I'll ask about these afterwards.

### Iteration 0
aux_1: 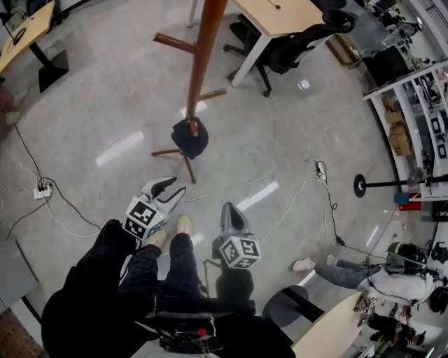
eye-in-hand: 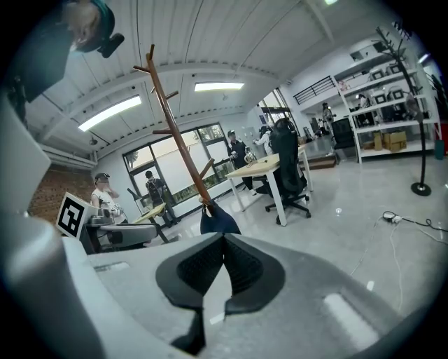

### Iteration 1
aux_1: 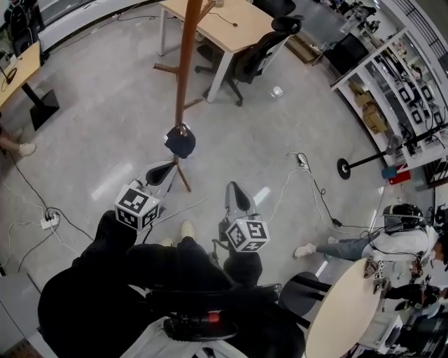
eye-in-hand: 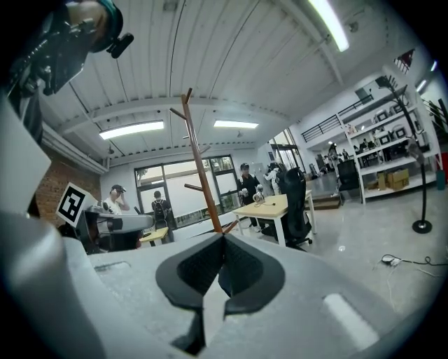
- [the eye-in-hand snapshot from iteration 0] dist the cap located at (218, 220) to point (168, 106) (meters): 0.5
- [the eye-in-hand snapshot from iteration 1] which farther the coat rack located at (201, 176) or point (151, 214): point (151, 214)
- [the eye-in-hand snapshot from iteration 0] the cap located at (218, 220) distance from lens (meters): 0.4
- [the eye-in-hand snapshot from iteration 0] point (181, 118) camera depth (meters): 2.9
